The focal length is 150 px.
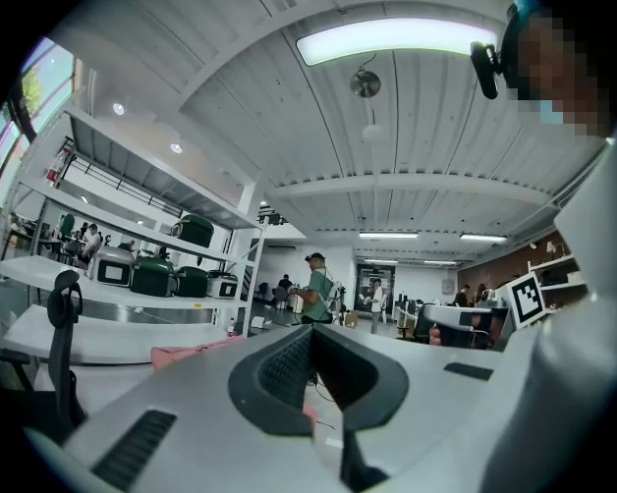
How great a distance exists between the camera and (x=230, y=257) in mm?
1220

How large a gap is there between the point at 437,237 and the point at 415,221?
118.0 centimetres

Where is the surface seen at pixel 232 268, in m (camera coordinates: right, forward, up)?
(-0.943, 1.713, -0.274)

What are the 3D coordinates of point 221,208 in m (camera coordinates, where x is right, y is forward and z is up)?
(-0.772, 1.191, 0.338)

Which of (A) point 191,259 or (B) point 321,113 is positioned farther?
(A) point 191,259

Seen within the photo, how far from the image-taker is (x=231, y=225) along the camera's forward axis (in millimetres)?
1662

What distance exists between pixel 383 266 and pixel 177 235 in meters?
6.288

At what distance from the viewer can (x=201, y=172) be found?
3778 mm

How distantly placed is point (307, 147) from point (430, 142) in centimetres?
143.8

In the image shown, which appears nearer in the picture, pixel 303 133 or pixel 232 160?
pixel 303 133

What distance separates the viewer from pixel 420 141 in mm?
1187

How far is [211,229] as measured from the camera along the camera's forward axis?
44.88 inches

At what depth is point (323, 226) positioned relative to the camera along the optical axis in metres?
3.906

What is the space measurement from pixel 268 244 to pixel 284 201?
3208 mm

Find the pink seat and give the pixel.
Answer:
(188,353)

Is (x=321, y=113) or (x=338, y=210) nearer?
(x=321, y=113)

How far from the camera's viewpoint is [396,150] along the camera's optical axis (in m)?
1.406

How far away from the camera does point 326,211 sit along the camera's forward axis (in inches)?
122.99
